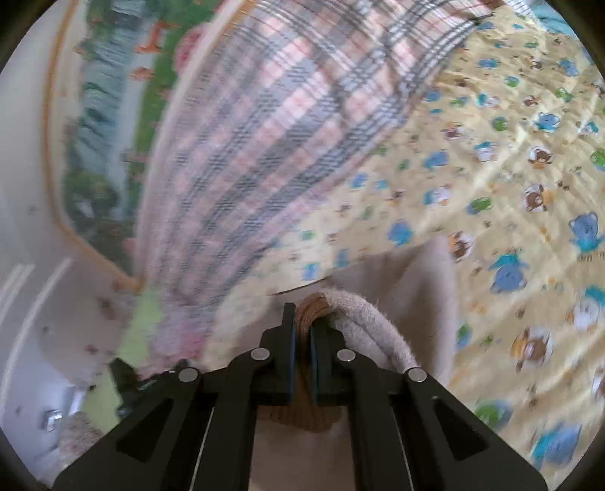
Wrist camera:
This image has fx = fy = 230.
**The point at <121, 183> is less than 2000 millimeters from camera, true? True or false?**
True.

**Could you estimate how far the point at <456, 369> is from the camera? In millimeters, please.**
Around 125 millimeters.

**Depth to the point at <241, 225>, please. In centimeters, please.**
Around 53.4 centimeters.

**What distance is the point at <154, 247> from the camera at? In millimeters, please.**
Around 659 millimeters.

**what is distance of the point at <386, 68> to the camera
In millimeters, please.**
Around 282 millimeters.

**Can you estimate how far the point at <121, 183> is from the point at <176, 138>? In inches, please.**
Around 22.6 inches.

